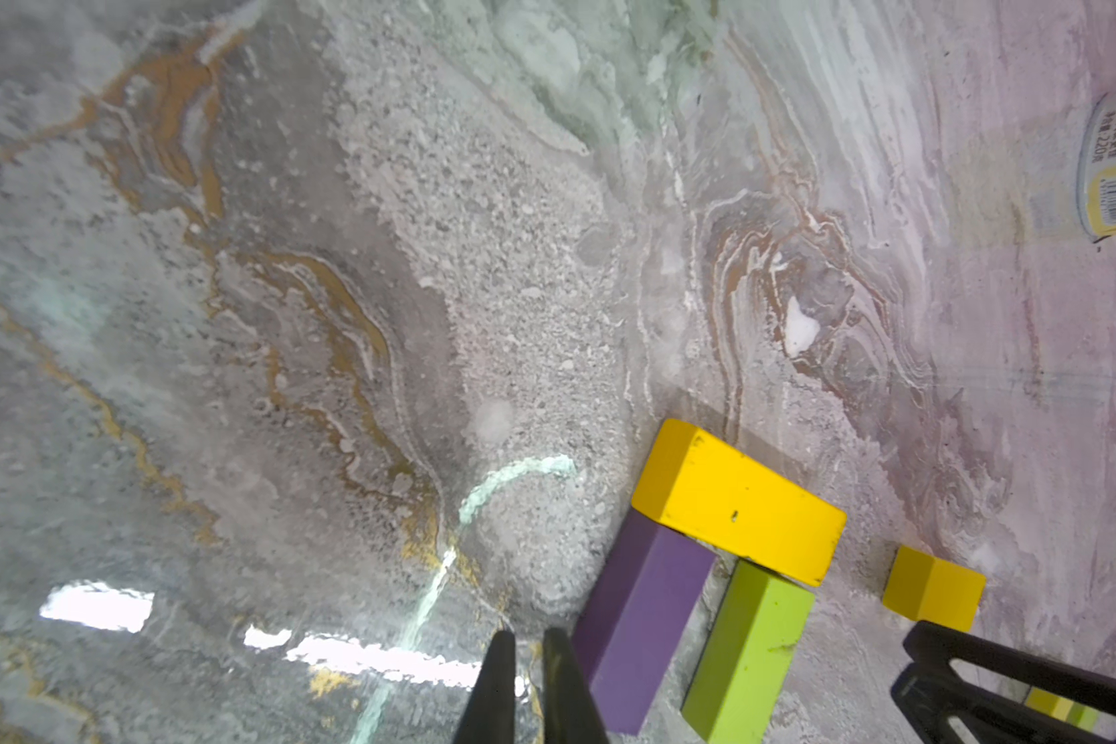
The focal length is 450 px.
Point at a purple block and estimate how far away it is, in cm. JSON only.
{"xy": [649, 587], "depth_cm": 13.7}
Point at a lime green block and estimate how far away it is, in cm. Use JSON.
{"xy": [765, 609], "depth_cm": 16.2}
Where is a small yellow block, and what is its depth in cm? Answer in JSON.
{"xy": [934, 589], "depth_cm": 21.3}
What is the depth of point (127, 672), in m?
0.097
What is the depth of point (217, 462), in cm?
9.9
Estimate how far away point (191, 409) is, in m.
0.095
